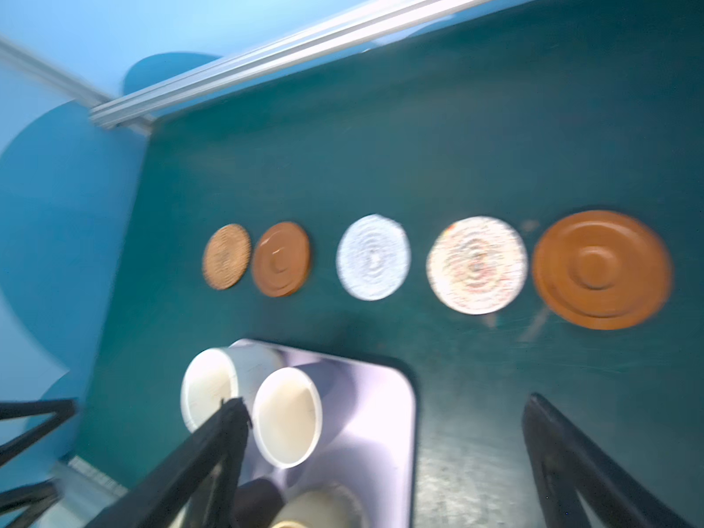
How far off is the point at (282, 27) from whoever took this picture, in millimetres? It's 458 mm away.
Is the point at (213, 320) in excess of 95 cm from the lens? No
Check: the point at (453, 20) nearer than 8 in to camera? No
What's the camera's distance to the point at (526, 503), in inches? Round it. Maybe 11 in.
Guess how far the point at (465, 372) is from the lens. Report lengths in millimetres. Approximately 327 mm.
